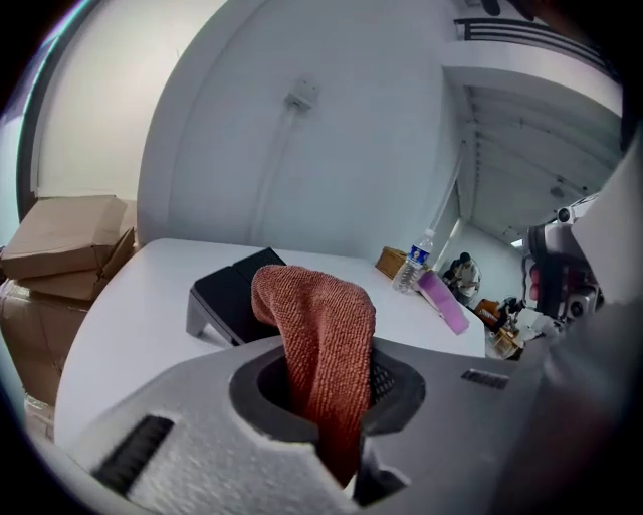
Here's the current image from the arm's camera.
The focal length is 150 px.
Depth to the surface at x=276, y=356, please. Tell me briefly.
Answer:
Approximately 7.2 cm.
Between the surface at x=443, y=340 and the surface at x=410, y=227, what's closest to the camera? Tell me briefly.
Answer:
Closer: the surface at x=443, y=340
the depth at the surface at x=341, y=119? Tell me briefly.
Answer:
44.2 cm from the camera.
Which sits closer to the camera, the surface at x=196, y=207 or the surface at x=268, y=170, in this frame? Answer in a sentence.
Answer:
It looks like the surface at x=196, y=207 is nearer.
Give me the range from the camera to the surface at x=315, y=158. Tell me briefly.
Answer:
About 48.0 cm from the camera.
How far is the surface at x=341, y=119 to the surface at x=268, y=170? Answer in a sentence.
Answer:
It's about 33.7 cm.
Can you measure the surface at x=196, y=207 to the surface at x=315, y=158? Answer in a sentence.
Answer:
That's roughly 41.7 cm.
